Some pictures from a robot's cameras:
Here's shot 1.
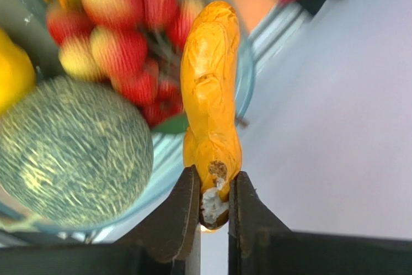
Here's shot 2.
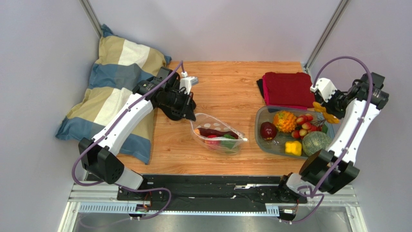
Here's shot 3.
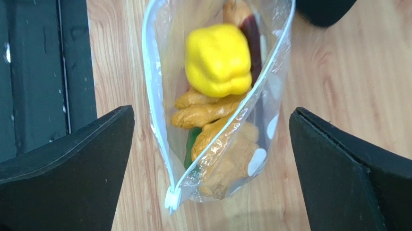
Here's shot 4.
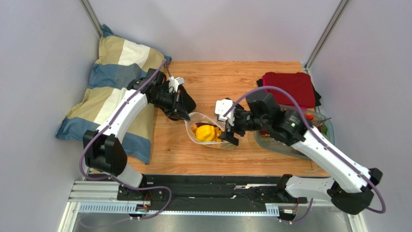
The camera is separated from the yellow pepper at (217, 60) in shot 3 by 11.7 inches.
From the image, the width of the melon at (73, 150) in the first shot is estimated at 4.4 inches.
